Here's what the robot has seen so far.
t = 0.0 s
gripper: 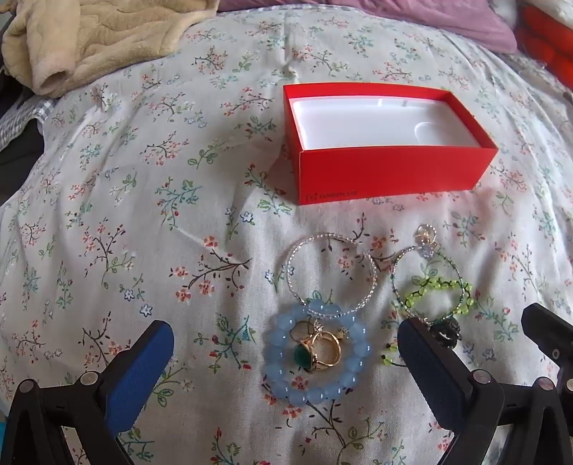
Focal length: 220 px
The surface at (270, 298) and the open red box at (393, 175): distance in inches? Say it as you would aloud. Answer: Five inches
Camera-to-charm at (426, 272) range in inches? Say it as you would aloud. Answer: Seven inches
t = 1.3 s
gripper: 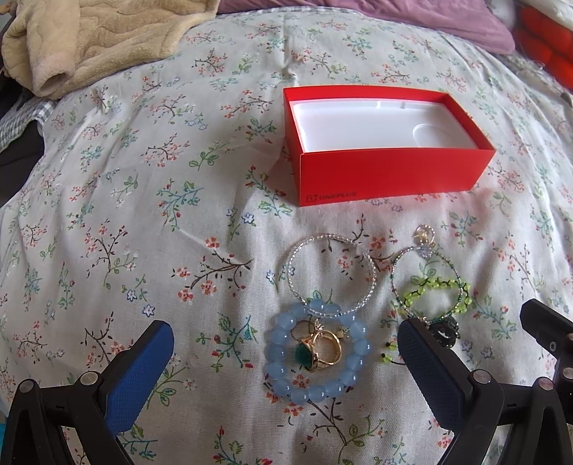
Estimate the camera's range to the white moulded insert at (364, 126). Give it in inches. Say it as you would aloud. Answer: Eight inches
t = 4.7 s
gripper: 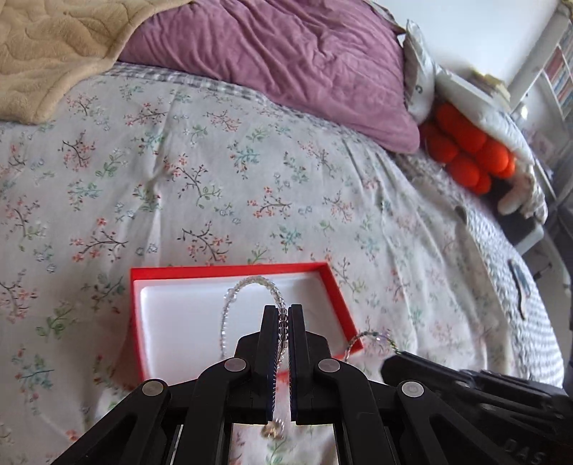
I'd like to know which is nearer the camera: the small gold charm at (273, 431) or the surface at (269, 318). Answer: The surface at (269, 318)
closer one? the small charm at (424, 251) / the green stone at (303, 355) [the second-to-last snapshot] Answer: The green stone
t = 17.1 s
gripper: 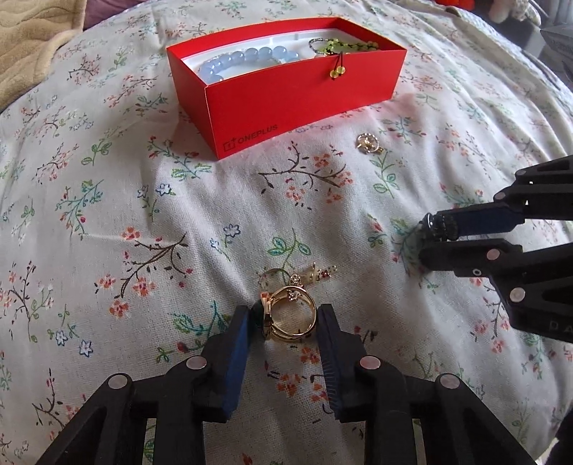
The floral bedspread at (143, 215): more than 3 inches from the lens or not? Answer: Yes
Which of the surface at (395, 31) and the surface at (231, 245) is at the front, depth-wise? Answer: The surface at (231, 245)
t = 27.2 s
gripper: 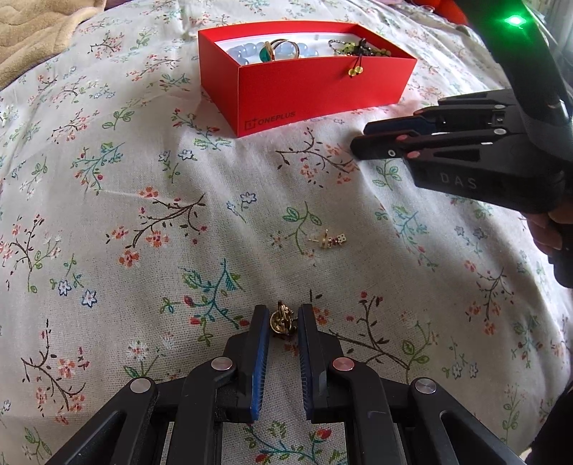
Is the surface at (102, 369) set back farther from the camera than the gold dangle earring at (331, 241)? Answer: No
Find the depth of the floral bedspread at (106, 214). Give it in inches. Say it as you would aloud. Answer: Five inches
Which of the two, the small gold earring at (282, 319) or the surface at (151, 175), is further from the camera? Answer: The surface at (151, 175)
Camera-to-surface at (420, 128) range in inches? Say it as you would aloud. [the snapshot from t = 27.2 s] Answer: Six inches
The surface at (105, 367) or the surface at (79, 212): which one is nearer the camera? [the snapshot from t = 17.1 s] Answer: The surface at (105, 367)
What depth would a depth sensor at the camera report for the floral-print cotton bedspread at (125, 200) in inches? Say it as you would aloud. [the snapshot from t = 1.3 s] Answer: Nine inches
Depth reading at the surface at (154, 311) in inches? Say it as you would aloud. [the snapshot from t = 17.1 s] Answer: Four inches
